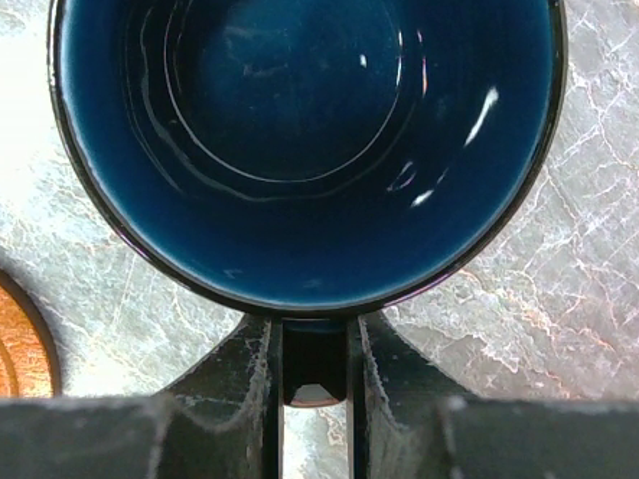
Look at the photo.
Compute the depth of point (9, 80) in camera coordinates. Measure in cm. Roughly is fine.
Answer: 17 cm
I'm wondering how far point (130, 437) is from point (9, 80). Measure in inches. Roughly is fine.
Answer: 7 in
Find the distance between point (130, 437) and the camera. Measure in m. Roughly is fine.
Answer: 0.03 m
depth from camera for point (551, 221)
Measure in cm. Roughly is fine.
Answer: 23 cm
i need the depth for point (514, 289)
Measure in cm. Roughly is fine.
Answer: 23 cm
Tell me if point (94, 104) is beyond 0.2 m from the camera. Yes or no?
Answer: no
